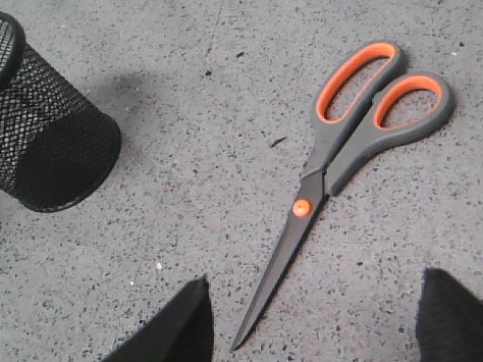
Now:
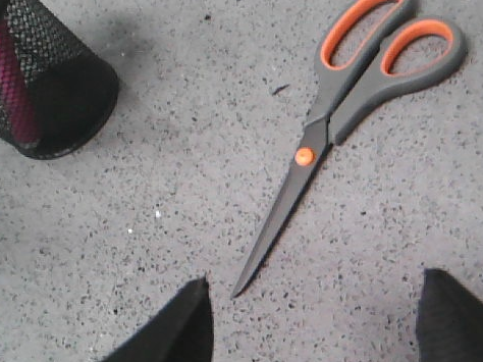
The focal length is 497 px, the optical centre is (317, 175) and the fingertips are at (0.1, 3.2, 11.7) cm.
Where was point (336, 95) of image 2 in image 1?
[332, 147]
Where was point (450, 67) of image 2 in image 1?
[440, 120]
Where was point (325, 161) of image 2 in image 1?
[322, 212]
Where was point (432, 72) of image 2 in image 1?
[423, 125]
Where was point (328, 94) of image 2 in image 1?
[324, 146]
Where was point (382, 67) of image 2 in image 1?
[375, 121]
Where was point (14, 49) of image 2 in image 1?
[22, 108]
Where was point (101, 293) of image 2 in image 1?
[102, 346]
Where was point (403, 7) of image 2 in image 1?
[393, 63]
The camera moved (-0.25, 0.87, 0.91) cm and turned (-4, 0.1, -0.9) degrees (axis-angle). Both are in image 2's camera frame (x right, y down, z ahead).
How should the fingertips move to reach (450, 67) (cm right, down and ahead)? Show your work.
In image 1: (440, 120)
Lens distortion: small, but the parallax is too slight for a reliable depth
Estimated depth: about 26.5 cm
Right of the camera = (x - centre x) * depth / focal length = (450 - 317) * 26.5 / 497 = 7.1 cm
Down from the camera = (y - centre y) * depth / focal length = (67 - 175) * 26.5 / 497 = -5.8 cm
Offset = (right, down, depth) - fingertips = (7.1, -5.8, 26.5) - (0.1, 3.2, 11.7) = (7.0, -9.0, 14.8) cm
Between the fingers? no
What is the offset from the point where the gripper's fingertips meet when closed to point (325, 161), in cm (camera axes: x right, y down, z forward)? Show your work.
In image 1: (322, 212)
Lens distortion: small
Corrected for the turn = (322, 212) rotated by (4, -0.1, 0.9) degrees = (321, 177)
Shift in y = 177 - 161 = 16 px
Pixels from centre = 177 - 175 = 2 px
Depth = (focal length * move down - pixels from centre * move ahead) / shift = (497 * 0.87 - 2 * 0.91) / 16 = (432.39 - 1.82) / 16 = 430.57 / 16 = 26.9 cm
Right of the camera = (x - centre x) * depth / focal length = (325 - 317) * 26.9 / 497 = 0.4 cm
Down from the camera = (y - centre y) * depth / focal length = (161 - 175) * 26.9 / 497 = -0.8 cm
Offset = (right, down, depth) - fingertips = (0.4, -0.8, 26.9) - (0.1, 3.2, 11.7) = (0.3, -4.0, 15.2) cm
Between the fingers? no
